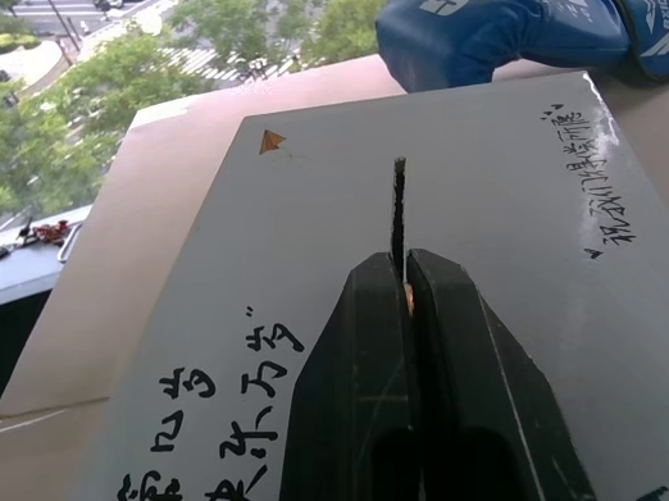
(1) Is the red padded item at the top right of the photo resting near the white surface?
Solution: The padded item near the white surface is blue, not red.
(2) Compute the depth of the spot at pixel column 213, row 246 in camera coordinates. Answer in cm.
Solution: Approx. 14.4 centimeters.
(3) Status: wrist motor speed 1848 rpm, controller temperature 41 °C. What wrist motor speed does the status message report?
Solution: The reported wrist motor speed is 1848 rpm.
(4) Give me the depth of the spot at pixel column 364, row 350. Answer in cm.
Solution: Approx. 6.6 centimeters.
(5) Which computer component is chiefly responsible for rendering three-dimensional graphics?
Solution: The graphics processing unit
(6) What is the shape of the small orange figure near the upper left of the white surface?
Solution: The small orange figure is roughly triangular, like a kite.
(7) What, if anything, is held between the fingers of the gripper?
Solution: A thin, dark stick-like object
(8) I'm trying to tell which is farther from the camera, the spot at pixel column 200, row 255 or the spot @ column 483, row 264.
Solution: The spot at pixel column 200, row 255.
